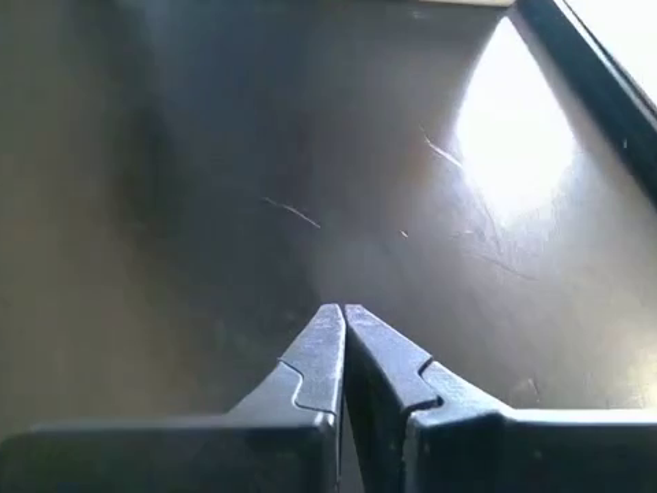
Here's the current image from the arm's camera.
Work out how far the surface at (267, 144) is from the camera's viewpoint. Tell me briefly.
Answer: From the lens, the surface at (267, 144) is about 23.5 cm away.
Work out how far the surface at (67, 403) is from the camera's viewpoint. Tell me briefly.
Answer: From the lens, the surface at (67, 403) is about 15.2 cm away.
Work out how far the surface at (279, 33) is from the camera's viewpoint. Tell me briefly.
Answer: From the lens, the surface at (279, 33) is about 28.3 cm away.
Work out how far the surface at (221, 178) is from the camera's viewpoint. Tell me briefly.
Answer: From the lens, the surface at (221, 178) is about 21.6 cm away.
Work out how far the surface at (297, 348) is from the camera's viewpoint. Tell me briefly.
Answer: From the lens, the surface at (297, 348) is about 7.8 cm away.
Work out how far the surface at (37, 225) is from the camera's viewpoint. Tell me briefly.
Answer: From the lens, the surface at (37, 225) is about 18.0 cm away.
